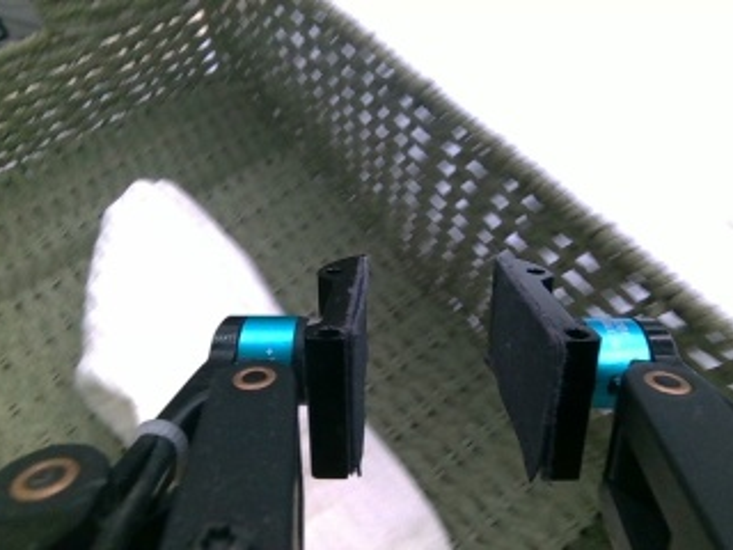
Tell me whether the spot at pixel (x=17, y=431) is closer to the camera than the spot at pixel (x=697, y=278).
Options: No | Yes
No
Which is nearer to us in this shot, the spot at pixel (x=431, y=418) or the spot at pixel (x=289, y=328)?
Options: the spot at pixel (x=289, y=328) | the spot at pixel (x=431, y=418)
the spot at pixel (x=289, y=328)
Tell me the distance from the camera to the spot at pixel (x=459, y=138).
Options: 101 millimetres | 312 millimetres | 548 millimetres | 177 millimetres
177 millimetres
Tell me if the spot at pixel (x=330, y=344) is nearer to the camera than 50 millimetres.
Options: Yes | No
No
